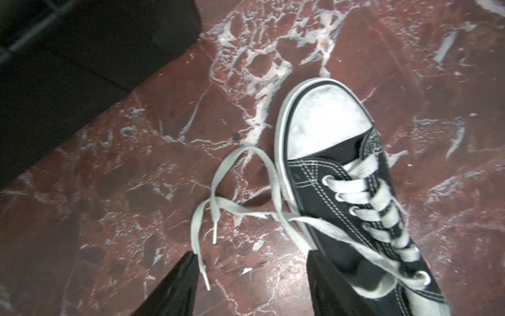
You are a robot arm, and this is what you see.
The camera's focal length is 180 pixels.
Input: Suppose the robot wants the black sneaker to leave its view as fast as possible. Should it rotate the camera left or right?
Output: left
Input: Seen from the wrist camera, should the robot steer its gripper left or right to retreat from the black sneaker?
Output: left
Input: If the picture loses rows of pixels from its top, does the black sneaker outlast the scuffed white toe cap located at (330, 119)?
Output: yes
